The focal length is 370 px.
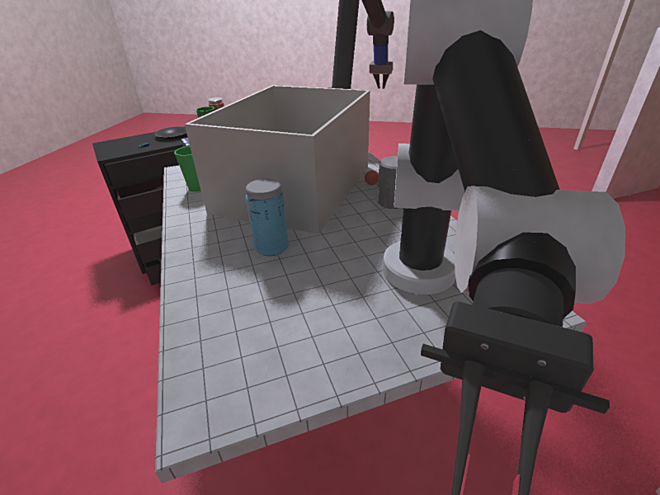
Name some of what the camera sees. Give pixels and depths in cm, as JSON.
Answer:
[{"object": "jar", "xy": [267, 216], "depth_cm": 71.2}]

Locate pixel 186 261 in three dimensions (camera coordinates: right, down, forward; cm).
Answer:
(-29.4, 2.9, 76.3)

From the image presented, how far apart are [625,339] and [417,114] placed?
5.229ft

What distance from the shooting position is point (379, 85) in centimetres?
157.8

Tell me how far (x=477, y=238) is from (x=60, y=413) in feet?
5.202

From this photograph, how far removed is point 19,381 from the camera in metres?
1.435

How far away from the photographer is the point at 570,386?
239 millimetres

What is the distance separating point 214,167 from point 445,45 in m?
0.598

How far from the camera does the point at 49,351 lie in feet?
5.102

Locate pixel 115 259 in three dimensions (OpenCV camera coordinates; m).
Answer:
(-1.192, 0.067, 2.084)

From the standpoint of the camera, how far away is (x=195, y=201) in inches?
38.73

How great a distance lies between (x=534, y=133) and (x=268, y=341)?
448 millimetres

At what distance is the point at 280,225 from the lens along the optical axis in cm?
73.9

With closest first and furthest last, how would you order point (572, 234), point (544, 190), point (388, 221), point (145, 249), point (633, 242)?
point (572, 234)
point (544, 190)
point (388, 221)
point (145, 249)
point (633, 242)

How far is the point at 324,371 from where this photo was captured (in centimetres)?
53.4

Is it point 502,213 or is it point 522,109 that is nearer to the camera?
point 502,213

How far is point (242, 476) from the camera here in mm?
1129

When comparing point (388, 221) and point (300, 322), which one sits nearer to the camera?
point (300, 322)
